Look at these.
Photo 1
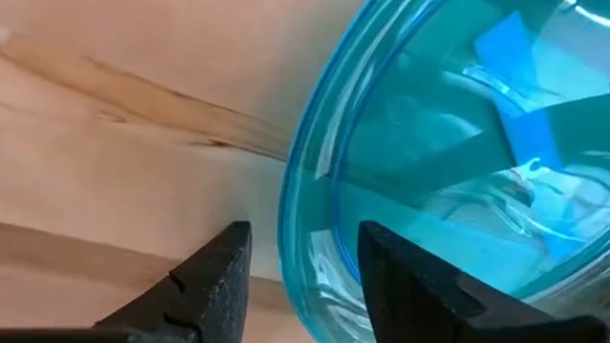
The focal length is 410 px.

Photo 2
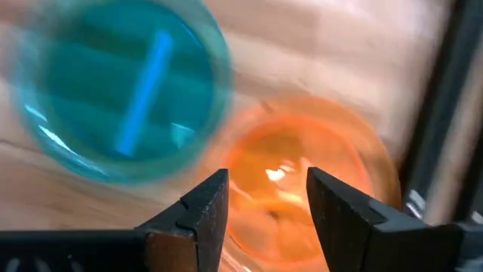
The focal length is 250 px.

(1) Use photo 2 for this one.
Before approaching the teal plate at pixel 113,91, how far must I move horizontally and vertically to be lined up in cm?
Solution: 11.5 left, then 2.1 up
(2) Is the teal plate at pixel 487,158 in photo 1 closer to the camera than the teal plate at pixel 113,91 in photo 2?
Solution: Yes
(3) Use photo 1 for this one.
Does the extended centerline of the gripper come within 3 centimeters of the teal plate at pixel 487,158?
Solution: No
